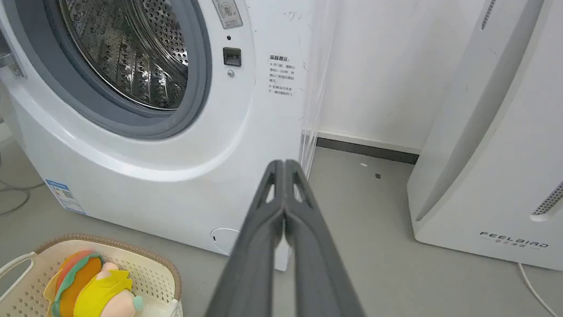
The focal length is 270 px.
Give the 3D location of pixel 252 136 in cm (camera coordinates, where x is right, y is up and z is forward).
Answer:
(-4.1, 3.2, 37.5)

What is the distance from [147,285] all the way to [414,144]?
0.85 m

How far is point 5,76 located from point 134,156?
0.851 ft

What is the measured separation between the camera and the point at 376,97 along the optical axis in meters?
0.83

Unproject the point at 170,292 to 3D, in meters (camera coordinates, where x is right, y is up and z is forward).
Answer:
(-0.215, -0.258, 0.512)

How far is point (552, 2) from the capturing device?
329 millimetres

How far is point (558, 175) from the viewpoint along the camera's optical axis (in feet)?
1.49

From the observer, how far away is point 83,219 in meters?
0.70

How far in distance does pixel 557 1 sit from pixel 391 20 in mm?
404

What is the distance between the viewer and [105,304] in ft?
1.48

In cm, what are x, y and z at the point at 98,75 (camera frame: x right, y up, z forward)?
(-36.6, 16.6, 51.8)

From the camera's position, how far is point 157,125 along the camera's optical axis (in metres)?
0.44

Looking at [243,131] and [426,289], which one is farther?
[426,289]

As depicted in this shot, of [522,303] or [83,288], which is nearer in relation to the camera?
[83,288]

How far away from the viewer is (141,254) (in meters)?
0.48

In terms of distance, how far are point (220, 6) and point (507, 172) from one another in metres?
0.55

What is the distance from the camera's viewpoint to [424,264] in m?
0.65

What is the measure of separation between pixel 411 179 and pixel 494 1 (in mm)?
467

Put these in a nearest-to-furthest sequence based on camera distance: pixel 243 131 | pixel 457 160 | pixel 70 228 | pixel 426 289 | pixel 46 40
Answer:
pixel 243 131 < pixel 46 40 < pixel 457 160 < pixel 426 289 < pixel 70 228

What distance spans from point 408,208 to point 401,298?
0.897 ft

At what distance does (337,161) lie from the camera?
94.4 centimetres

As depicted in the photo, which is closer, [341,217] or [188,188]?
[188,188]

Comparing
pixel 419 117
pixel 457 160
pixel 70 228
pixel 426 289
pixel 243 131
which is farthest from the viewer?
pixel 419 117
